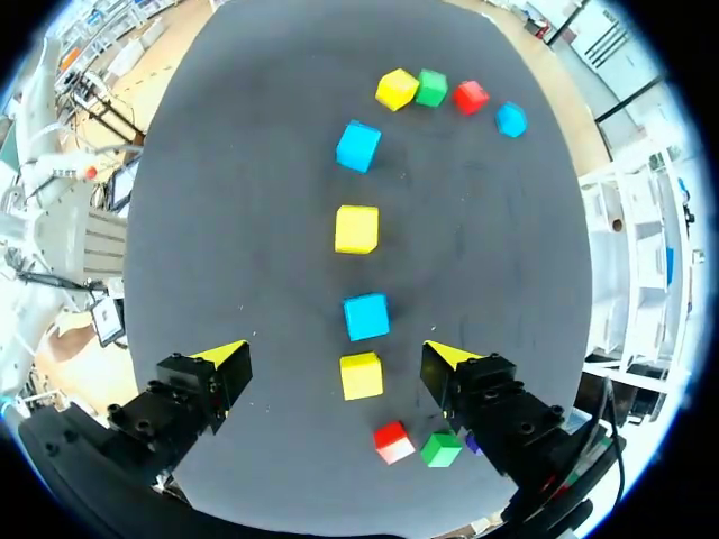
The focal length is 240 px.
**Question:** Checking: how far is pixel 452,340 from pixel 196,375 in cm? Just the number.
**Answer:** 21.3

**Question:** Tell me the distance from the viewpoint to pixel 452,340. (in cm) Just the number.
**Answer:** 20.5

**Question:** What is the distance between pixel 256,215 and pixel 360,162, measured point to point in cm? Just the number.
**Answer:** 10.5

